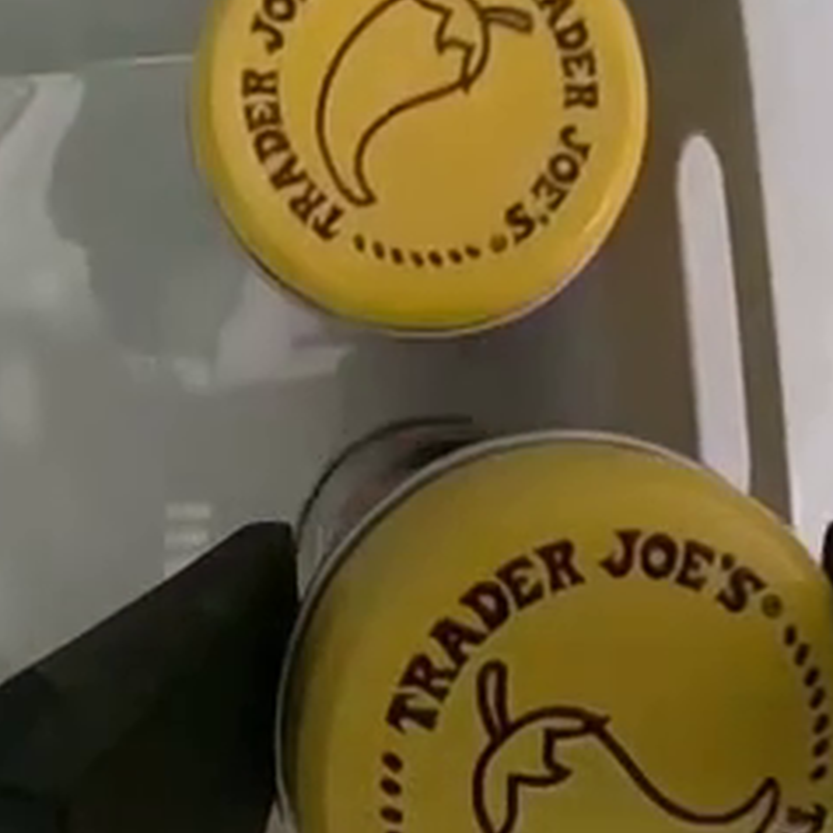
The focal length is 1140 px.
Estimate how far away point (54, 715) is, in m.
0.07
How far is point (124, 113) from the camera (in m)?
0.22
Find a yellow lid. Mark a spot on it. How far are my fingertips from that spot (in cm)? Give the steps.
Where the fingertips would meet: pixel (574, 569), depth ≈ 10.9 cm
Yellow lid: pixel (418, 61), depth ≈ 12.0 cm
Ahead = object depth − fingertip depth = 12.0 − 10.9 = 1.1 cm
Right of the fingertips ≈ -1.5 cm
Down from the fingertips ≈ -5.2 cm
Total distance = √(ahead² + right² + down²) = √(1.1² + (-1.5)² + (-5.2)²) = 5.5 cm
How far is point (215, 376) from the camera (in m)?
0.23
